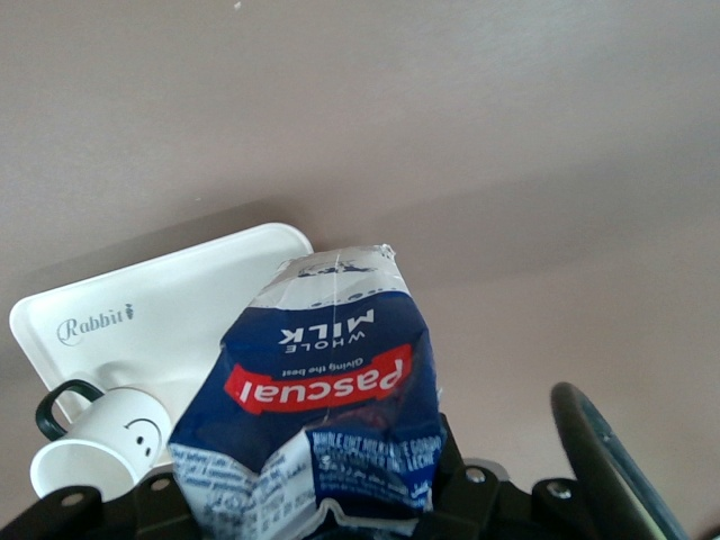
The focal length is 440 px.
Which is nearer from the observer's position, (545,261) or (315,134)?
(315,134)

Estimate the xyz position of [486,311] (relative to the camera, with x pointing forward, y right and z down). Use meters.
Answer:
(0.428, 0.122, 0.039)

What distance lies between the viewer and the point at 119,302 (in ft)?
1.379

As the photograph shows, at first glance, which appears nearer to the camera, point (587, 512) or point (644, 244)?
point (587, 512)

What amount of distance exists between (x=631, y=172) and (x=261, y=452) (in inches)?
16.04

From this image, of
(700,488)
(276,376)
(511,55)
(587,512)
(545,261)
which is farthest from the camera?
(700,488)

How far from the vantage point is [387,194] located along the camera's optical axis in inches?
15.33

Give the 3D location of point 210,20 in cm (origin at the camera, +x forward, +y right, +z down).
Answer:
(34.3, -12.1, -20.0)

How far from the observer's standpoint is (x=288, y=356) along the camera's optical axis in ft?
0.462

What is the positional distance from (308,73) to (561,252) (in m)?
0.278

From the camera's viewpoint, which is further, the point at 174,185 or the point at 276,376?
the point at 174,185

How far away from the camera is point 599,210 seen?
39.5 centimetres

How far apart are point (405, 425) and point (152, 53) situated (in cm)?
37.6

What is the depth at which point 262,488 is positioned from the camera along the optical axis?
0.096m

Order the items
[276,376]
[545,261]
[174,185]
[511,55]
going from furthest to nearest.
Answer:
1. [545,261]
2. [174,185]
3. [511,55]
4. [276,376]

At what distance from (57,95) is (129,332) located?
221 millimetres

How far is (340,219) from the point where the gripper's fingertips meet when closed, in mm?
257

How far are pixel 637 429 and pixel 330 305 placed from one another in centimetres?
46.1

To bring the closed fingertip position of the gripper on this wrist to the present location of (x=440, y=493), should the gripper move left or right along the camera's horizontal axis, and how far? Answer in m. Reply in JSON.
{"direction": "right", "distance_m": 0.030}

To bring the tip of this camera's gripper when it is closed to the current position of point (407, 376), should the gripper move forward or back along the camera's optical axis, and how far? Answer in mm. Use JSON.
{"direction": "back", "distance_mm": 41}

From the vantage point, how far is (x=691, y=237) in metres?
0.403

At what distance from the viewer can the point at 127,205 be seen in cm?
39.2

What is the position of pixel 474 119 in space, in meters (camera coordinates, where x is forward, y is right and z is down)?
(0.369, 0.095, -0.129)

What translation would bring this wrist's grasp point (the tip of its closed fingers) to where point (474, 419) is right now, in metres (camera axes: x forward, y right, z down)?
(0.307, 0.132, 0.100)

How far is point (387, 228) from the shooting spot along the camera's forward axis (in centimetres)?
40.0

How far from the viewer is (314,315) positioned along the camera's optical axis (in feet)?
0.563

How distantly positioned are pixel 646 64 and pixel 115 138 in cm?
45.1
